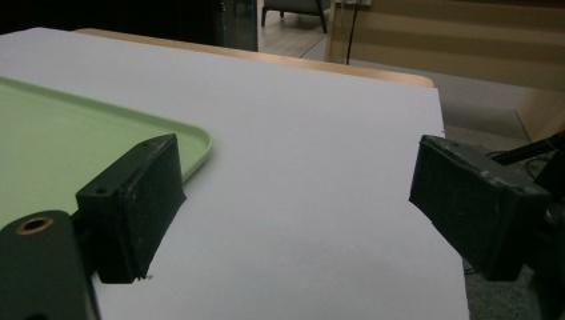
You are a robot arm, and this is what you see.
Question: Give me the depth of the tray located at 81,127. No need to be exact.
Answer: 300 millimetres

Question: Is point 165,15 or is point 492,210 the farther one from the camera?
Answer: point 165,15

Question: Check which of point 145,150 and point 321,246 is farther from the camera.
Answer: point 321,246

